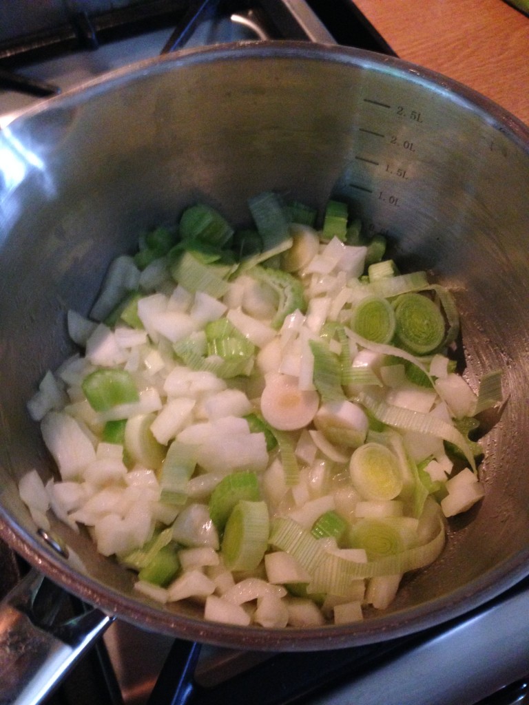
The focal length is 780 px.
Depth estimate for the chopped celery @ (x=232, y=496), please. Report lengths in cm. ~30.6 centimeters
Depth estimate for the celery stalk piece @ (x=245, y=535), please. Report lengths in cm. ~29.5 centimeters
Depth estimate for the green leek slice @ (x=415, y=423), please. Report lengths in cm. ~32.7 centimeters
